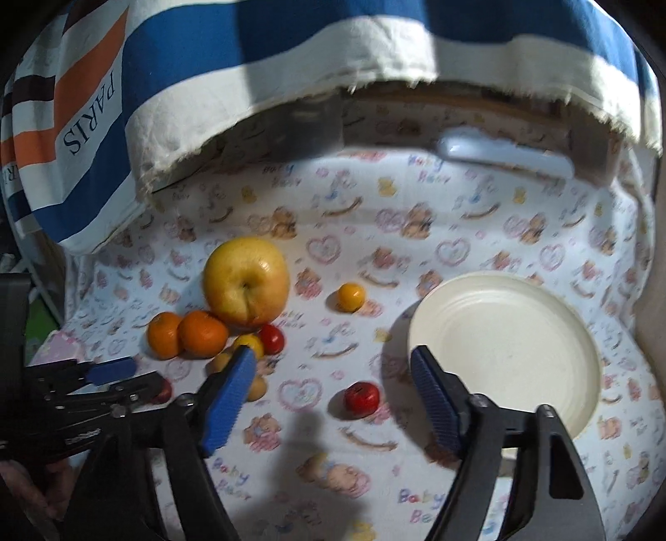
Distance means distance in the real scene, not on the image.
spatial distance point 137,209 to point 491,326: 359 mm
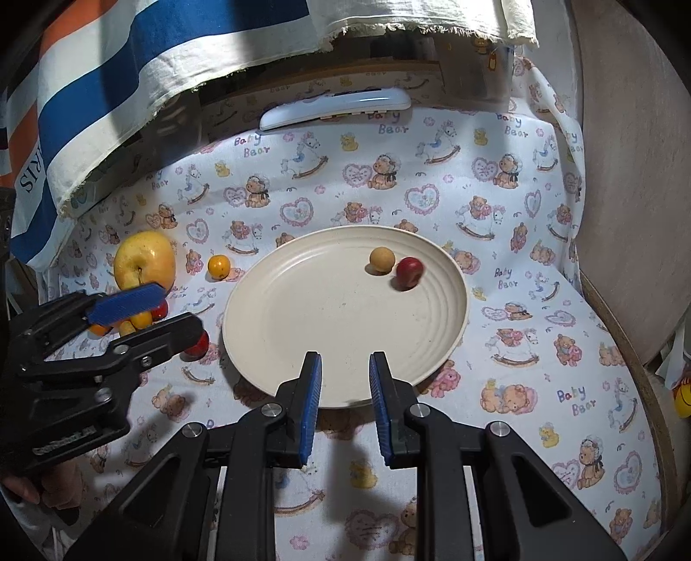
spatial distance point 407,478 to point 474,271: 210 mm
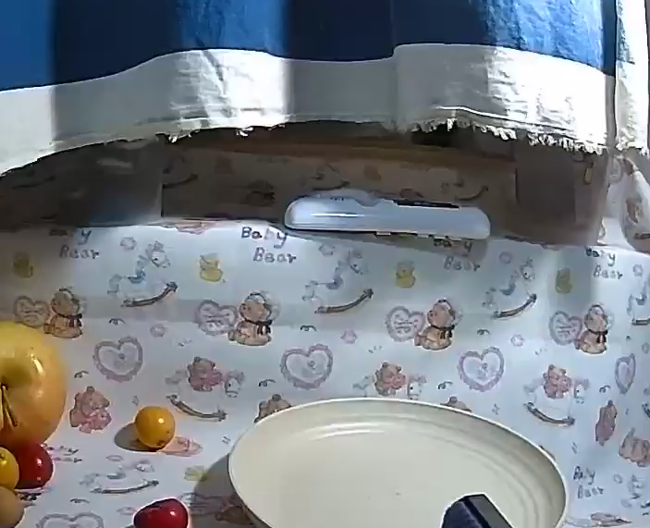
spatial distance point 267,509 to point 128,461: 107 mm
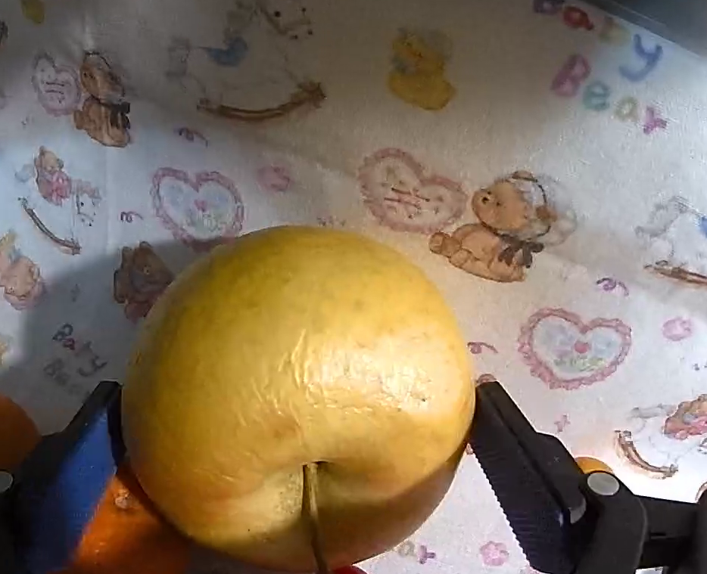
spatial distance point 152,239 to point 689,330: 183 mm
